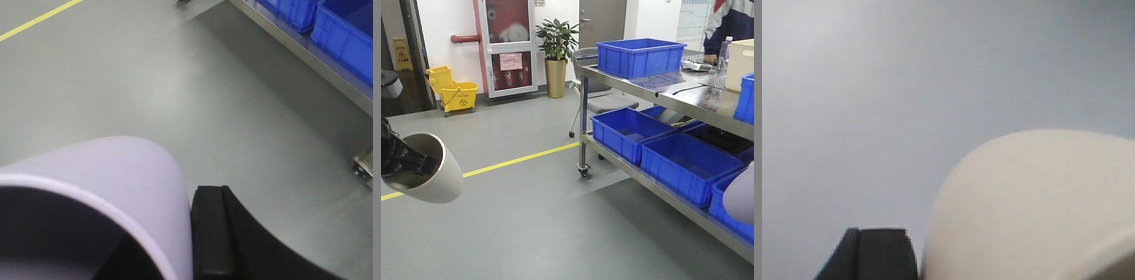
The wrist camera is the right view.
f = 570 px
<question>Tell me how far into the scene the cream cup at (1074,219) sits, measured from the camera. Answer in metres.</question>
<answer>0.095 metres</answer>
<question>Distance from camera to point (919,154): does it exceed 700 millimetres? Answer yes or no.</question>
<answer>Yes</answer>
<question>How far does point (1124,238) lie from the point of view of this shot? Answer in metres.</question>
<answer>0.082 metres</answer>
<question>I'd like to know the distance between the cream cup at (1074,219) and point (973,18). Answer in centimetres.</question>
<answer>136.3 centimetres</answer>
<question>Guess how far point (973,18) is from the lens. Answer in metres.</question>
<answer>1.420 metres</answer>
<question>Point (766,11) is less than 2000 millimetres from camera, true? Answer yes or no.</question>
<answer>Yes</answer>
